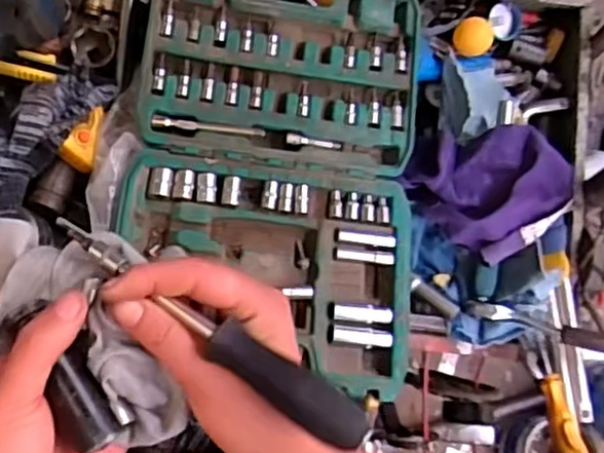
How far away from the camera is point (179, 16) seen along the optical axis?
63.4 cm

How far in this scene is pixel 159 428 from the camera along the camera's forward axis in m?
0.354

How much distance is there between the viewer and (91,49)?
0.670 meters

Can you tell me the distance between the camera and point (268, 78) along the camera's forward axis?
0.641 meters

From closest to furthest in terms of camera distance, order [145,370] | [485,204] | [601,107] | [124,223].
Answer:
[145,370], [124,223], [485,204], [601,107]

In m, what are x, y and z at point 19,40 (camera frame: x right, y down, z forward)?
(-0.240, -0.158, 0.584)

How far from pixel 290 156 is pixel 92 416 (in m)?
0.341

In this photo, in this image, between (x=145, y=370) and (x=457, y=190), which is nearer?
(x=145, y=370)

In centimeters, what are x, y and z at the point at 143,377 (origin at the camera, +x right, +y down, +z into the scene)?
(-7.8, 7.4, 34.4)

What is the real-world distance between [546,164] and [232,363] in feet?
1.414

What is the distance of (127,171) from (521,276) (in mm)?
362

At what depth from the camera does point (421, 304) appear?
691 millimetres

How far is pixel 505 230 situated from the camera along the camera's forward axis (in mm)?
646

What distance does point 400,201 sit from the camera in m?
0.628

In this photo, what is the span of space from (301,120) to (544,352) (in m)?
0.300

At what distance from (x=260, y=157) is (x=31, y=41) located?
0.727ft

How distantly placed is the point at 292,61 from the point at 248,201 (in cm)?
13.6

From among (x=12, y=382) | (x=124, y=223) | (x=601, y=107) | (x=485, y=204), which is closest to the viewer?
(x=12, y=382)

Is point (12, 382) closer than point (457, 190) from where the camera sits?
Yes

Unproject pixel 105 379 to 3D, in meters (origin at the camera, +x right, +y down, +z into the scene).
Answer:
(-0.094, 0.073, 0.333)

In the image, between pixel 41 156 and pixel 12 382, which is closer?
pixel 12 382

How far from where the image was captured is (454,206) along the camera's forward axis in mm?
651

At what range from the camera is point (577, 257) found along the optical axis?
69.3cm
